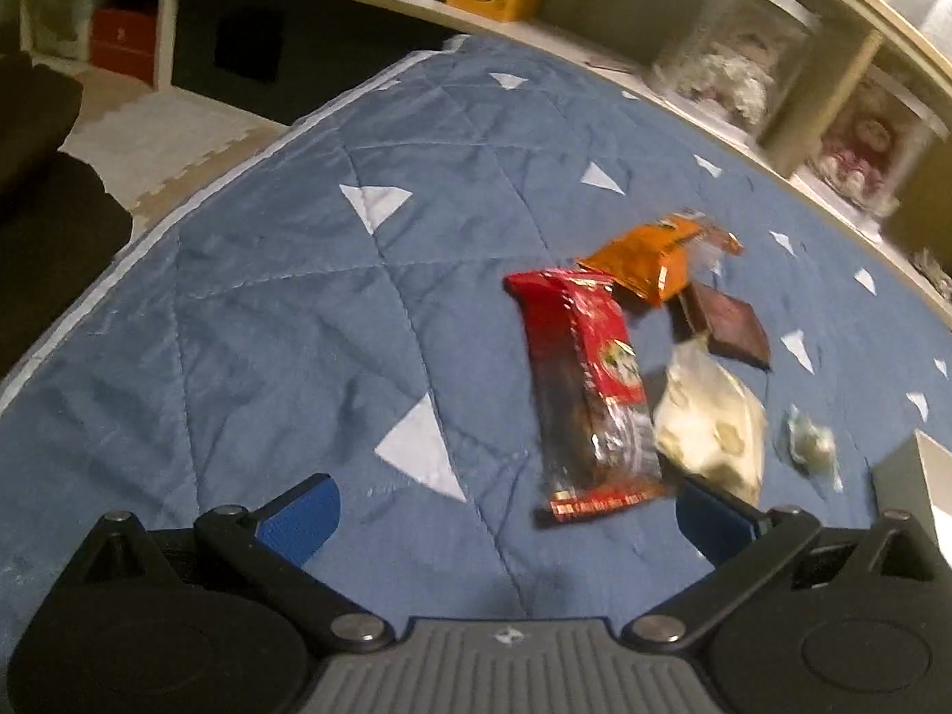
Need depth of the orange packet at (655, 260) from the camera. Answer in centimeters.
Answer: It's roughly 28.4 cm from the lens.
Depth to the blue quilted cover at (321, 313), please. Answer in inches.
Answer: Maybe 8.1 in.
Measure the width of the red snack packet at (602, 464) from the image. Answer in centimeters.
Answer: Something like 4.8 cm.
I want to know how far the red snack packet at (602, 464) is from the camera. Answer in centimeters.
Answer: That's 19.9 cm.
